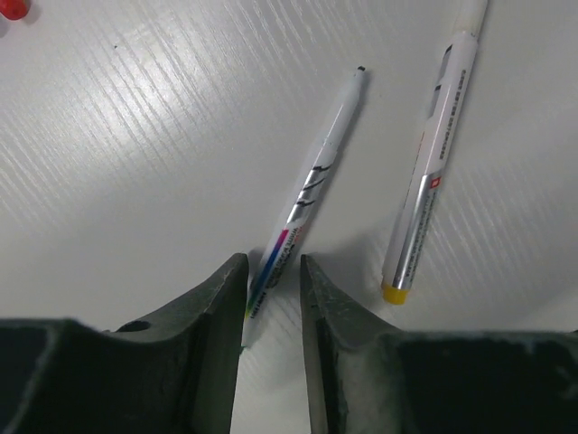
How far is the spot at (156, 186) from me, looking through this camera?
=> Roughly 5.9 inches
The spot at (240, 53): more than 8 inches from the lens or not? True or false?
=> False
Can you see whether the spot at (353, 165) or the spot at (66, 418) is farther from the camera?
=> The spot at (353, 165)
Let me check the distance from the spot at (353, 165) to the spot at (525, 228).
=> Roughly 2.8 inches
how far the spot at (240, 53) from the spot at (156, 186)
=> Roughly 2.5 inches
